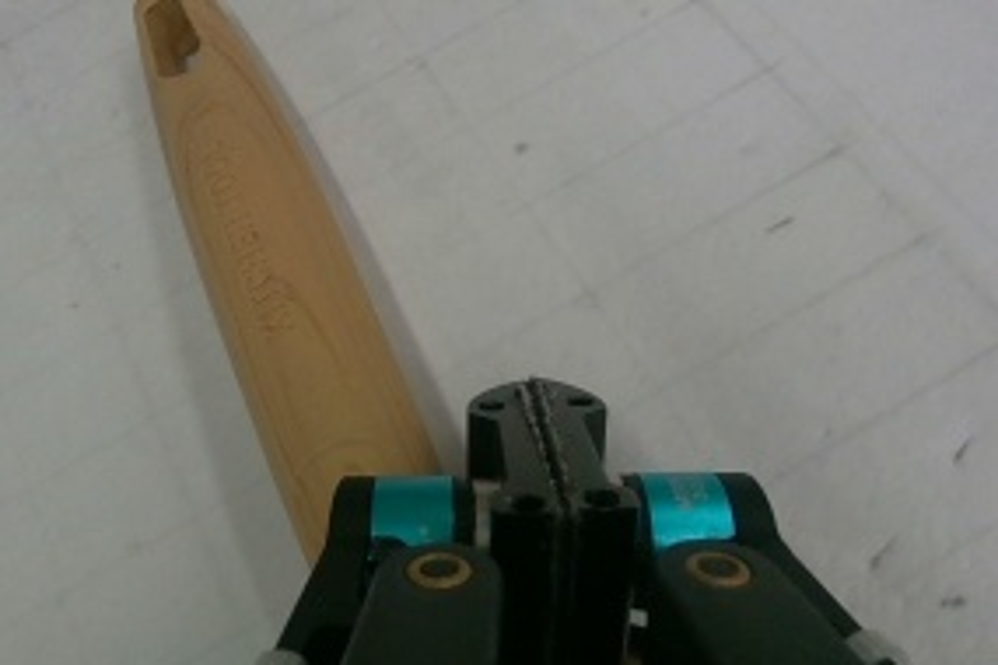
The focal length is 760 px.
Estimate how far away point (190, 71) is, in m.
0.136
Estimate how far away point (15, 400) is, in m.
0.131
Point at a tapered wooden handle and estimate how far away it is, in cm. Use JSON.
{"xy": [341, 428], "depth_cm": 9.9}
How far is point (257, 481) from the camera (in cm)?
11.9
